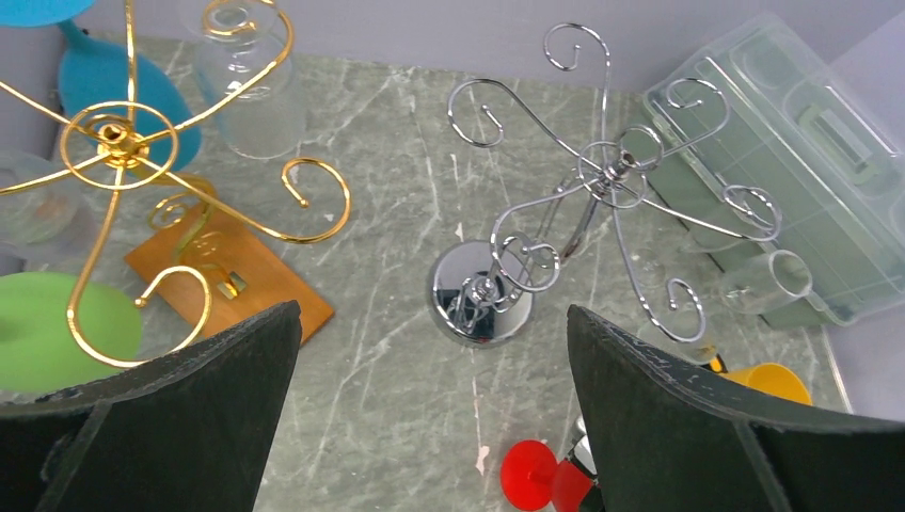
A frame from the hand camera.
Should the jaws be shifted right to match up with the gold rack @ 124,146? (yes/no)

no

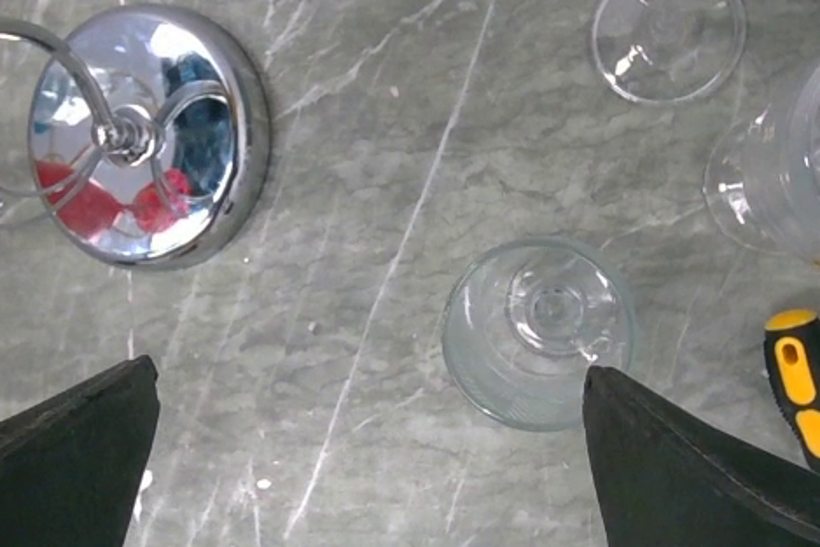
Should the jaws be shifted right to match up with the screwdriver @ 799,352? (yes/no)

yes

